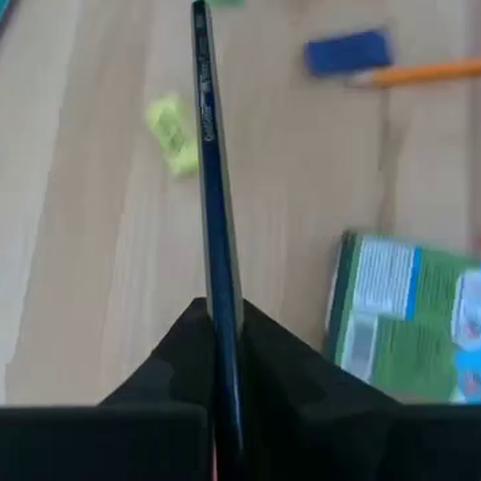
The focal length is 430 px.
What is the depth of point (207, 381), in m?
0.07
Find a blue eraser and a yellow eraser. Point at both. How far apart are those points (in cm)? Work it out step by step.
Blue eraser: at (348, 54), depth ≈ 24.5 cm
Yellow eraser: at (170, 122), depth ≈ 24.6 cm
Offset across the image ≈ 10.9 cm
Depth offset = 24.6 - 24.5 = 0.1 cm
Straight-line distance = sqrt(offset across the image^2 + depth offset^2) = sqrt(10.9^2 + 0.1^2) = 10.9 cm
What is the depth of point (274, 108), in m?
0.25
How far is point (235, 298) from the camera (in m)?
0.10
